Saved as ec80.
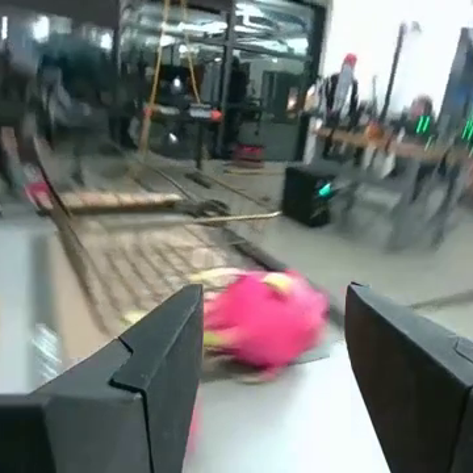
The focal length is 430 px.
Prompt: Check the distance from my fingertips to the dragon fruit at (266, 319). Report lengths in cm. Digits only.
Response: 26.0

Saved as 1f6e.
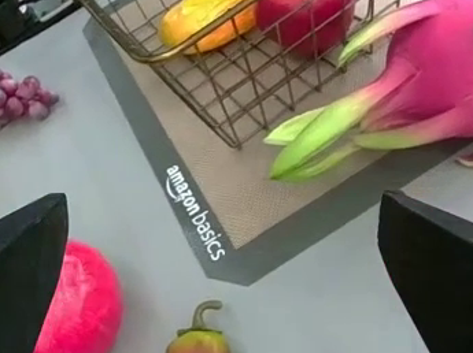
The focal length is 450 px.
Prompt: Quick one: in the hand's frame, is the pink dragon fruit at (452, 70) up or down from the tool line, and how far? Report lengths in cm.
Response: up by 1.0

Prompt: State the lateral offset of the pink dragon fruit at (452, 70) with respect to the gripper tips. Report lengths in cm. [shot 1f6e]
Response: right by 12.2

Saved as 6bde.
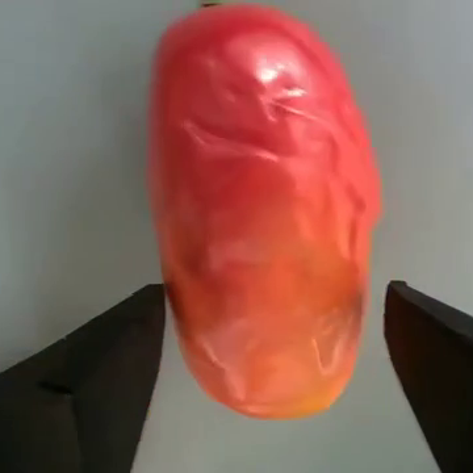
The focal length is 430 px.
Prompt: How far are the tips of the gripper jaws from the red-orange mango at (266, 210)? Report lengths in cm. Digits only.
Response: 2.7

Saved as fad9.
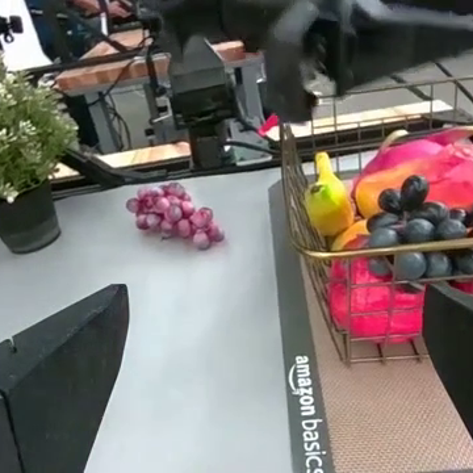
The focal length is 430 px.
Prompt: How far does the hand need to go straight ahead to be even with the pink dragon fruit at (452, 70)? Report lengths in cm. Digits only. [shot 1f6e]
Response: 12.6

